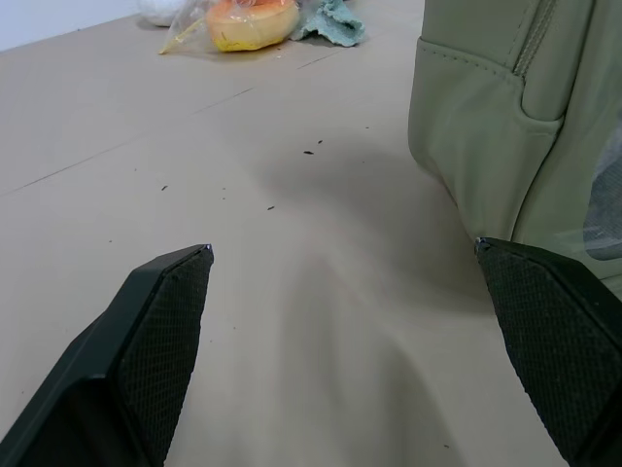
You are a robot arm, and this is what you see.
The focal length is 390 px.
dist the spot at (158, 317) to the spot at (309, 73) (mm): 300
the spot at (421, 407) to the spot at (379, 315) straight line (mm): 36
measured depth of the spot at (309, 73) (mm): 326
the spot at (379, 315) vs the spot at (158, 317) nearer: spot at (158, 317)
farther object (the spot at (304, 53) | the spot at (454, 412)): spot at (304, 53)
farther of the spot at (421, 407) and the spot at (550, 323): spot at (421, 407)
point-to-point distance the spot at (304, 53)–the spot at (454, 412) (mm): 342
